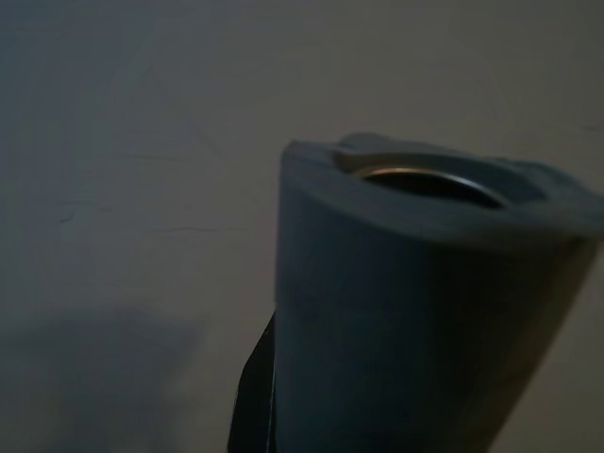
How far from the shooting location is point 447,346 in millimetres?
121

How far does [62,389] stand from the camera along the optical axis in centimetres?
28.3

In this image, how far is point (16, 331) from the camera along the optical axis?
250mm

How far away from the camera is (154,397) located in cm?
29.3

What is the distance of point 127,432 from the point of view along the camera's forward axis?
0.314m

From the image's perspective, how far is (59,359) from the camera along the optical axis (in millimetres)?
266

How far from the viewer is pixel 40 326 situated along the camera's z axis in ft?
0.816

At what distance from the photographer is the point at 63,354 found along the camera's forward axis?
263 millimetres

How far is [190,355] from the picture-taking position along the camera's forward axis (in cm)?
27.1
